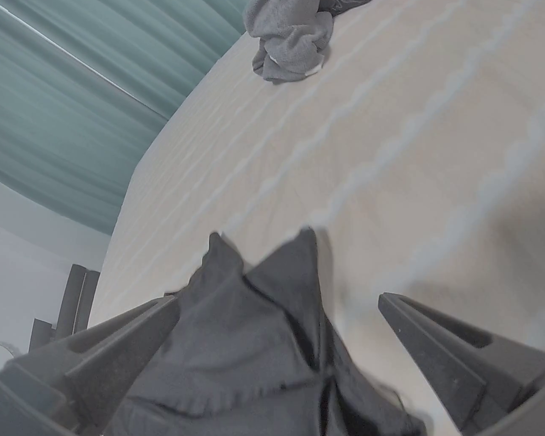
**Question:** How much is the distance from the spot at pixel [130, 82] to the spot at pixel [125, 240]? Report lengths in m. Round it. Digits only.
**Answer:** 1.20

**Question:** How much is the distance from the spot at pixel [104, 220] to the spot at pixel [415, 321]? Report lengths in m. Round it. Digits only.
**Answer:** 2.75

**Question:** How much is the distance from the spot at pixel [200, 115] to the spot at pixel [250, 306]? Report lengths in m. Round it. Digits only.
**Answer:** 0.61

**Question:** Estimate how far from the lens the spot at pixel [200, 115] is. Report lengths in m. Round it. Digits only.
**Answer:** 0.61

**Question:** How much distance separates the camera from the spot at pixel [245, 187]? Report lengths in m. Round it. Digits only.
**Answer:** 0.27

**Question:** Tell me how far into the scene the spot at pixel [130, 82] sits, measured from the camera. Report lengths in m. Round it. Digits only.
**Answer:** 1.16

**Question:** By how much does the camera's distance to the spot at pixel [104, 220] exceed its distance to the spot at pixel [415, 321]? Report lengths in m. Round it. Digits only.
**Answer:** 2.00

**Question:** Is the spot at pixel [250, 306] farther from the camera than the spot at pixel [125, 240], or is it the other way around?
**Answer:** spot at pixel [125, 240]

